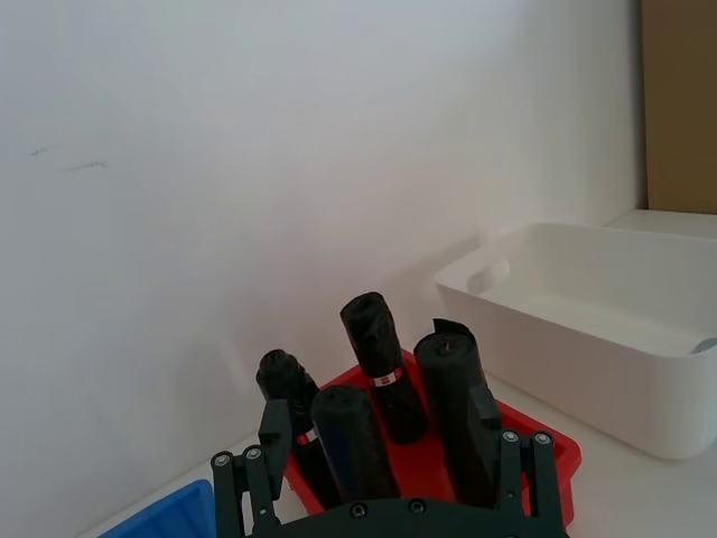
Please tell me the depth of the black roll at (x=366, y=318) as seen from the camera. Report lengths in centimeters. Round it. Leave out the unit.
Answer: 39
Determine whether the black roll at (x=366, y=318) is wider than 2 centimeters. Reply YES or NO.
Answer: YES
